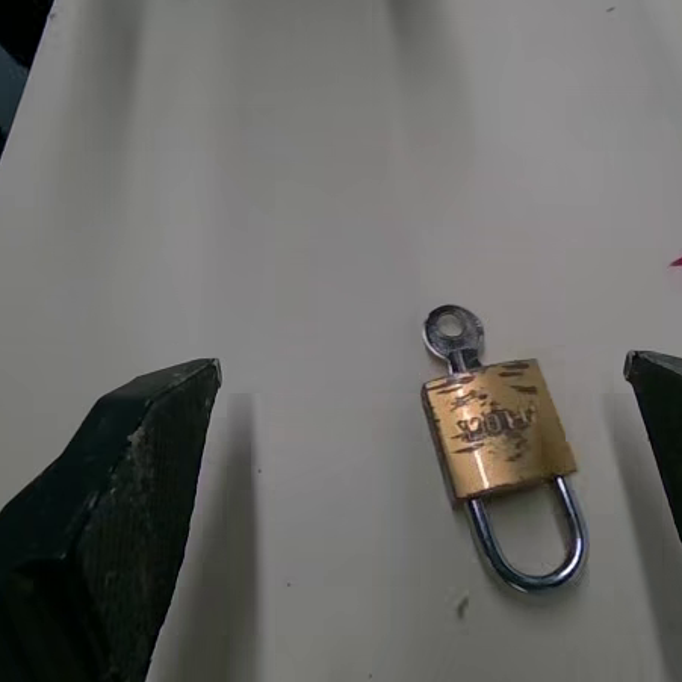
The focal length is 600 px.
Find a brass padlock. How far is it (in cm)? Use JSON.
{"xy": [495, 422], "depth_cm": 11.1}
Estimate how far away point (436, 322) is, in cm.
12.7
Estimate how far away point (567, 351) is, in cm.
12.3
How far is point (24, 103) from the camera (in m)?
0.17
